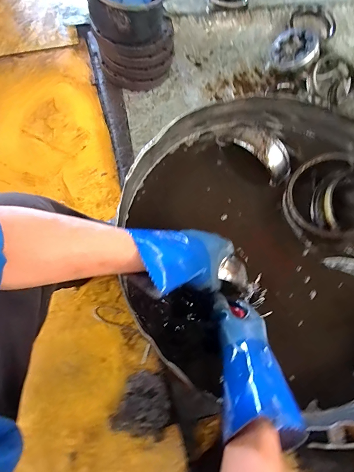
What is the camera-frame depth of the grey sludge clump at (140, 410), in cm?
77.1
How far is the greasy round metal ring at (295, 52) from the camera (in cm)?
113.1
